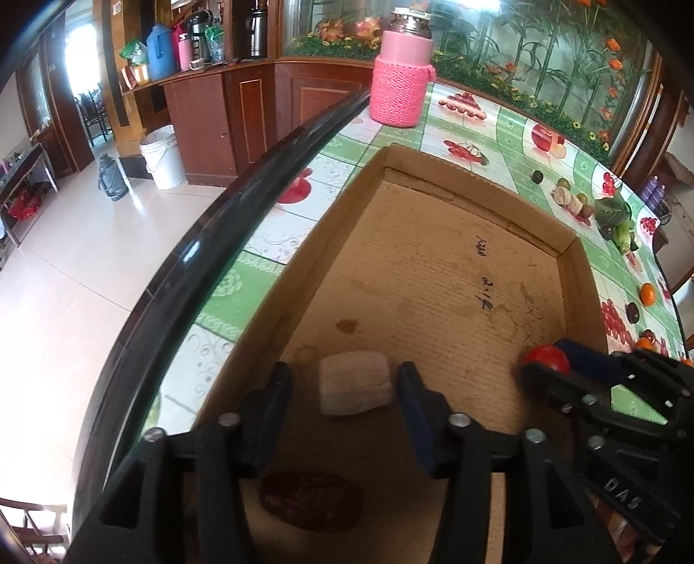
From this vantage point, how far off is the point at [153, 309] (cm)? 13.6 cm
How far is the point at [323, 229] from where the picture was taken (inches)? 5.6 in
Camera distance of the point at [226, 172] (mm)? 1250 mm
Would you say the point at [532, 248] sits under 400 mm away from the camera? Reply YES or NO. YES
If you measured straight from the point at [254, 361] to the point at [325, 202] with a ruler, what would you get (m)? 0.143 m
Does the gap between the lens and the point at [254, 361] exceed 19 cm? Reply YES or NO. NO
